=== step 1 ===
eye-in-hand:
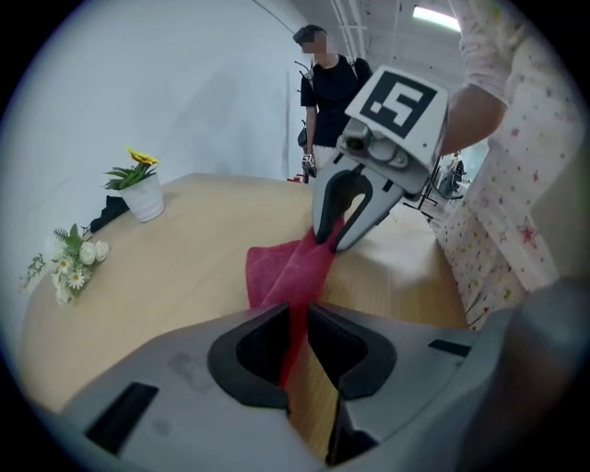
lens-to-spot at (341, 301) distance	5.0 inches.
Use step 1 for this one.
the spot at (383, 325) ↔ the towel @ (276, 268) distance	4.7 inches.
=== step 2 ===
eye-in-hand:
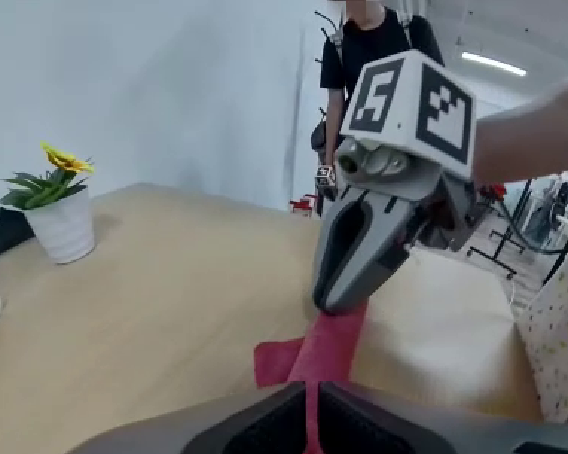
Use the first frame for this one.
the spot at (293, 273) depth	5.3 inches.
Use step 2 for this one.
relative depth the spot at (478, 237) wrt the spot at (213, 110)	56.5 inches.
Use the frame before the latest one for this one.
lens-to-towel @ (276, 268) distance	6.0 inches.
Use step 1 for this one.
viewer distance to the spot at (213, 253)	6.9 inches.
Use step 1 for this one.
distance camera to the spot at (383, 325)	2.3 inches.
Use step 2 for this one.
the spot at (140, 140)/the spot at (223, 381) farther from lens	The spot at (140, 140).
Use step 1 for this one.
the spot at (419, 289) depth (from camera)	5.2 inches.
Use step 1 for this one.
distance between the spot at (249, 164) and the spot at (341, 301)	45.3 inches.
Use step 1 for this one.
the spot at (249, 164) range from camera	39.1 inches.
